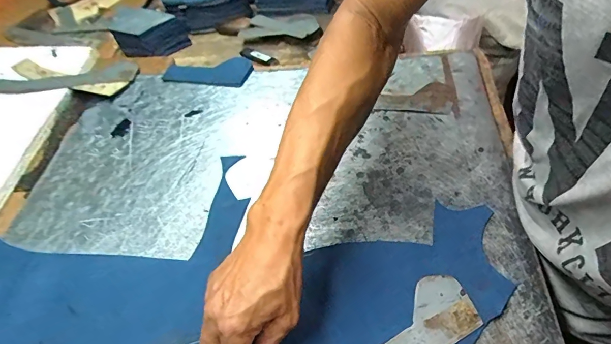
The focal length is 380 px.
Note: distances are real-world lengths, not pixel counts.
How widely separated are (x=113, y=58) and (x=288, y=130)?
1.900 ft

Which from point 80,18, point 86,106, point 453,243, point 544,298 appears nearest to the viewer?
point 544,298

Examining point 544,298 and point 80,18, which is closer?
point 544,298

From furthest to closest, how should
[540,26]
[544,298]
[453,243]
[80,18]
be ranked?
[80,18], [453,243], [544,298], [540,26]

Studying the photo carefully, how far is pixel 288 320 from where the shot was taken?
12.15 inches

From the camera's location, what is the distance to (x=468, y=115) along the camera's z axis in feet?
1.690

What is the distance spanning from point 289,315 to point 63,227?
34.7cm

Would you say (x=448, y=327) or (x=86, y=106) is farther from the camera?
(x=86, y=106)

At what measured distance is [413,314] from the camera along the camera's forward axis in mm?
362

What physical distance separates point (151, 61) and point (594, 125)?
27.52 inches

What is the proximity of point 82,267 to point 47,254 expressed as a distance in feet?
0.165

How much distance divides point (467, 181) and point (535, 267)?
0.411 feet

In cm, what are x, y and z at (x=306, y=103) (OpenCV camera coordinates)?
(0.2, -6.3, 35.0)

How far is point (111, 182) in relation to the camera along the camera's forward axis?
0.540 meters

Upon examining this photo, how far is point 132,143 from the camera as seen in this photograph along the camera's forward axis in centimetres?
58.9

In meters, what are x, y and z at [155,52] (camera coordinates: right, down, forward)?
(-0.280, -0.225, 0.752)

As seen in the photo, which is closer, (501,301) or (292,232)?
(292,232)

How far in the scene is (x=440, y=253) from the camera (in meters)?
0.399

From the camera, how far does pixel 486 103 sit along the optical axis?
1.716 ft

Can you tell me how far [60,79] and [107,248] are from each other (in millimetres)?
367

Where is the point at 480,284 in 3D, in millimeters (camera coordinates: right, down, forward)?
(180, 115, 370)

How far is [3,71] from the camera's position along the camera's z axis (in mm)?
699

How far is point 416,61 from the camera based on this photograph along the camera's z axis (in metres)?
0.594
